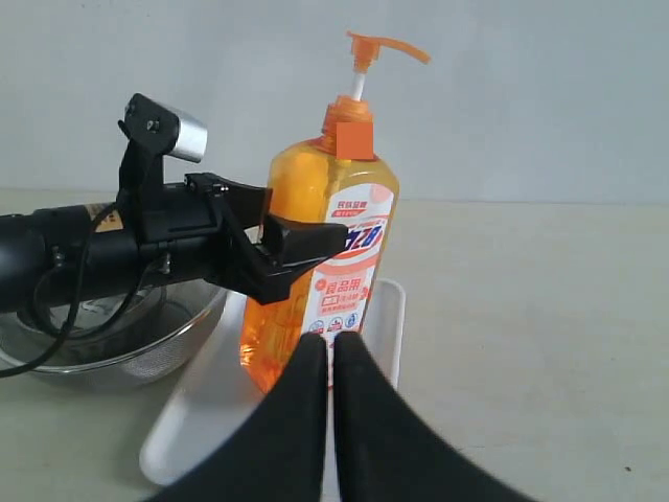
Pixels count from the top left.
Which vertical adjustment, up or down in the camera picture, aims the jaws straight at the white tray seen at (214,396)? Down.
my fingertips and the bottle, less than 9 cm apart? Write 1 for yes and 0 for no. 0
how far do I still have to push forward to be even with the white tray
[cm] 28.7 cm.
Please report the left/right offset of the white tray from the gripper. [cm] 10.3 cm to the left.
